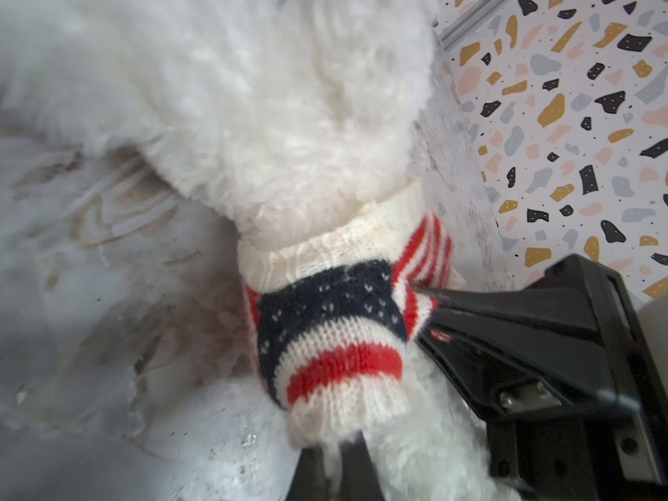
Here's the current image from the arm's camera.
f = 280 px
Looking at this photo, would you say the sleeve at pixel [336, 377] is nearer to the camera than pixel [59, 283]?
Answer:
Yes
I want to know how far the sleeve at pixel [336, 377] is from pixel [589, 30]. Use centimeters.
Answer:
85.4 cm
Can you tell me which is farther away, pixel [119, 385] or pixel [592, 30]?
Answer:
Pixel [592, 30]
